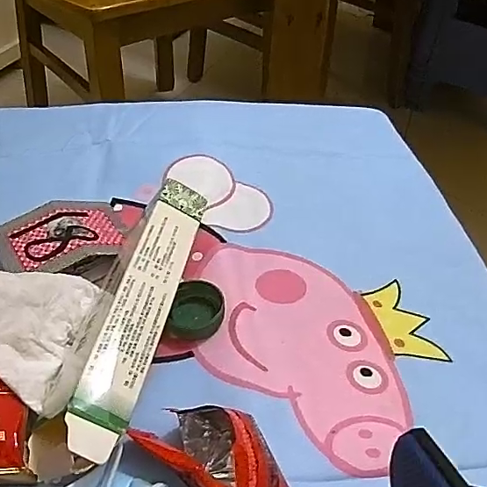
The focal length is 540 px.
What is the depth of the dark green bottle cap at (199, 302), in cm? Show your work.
True span ~ 3.4 cm
Endpoints: (187, 341), (207, 282)
Span in the image = sqrt((207 - 187)**2 + (341 - 282)**2) = 62 px
Distance from the camera = focal length * true span / span in the image = 540 * 3.4 / 62 = 29.6 cm
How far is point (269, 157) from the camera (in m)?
0.392
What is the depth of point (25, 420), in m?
0.233
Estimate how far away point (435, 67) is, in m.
1.244
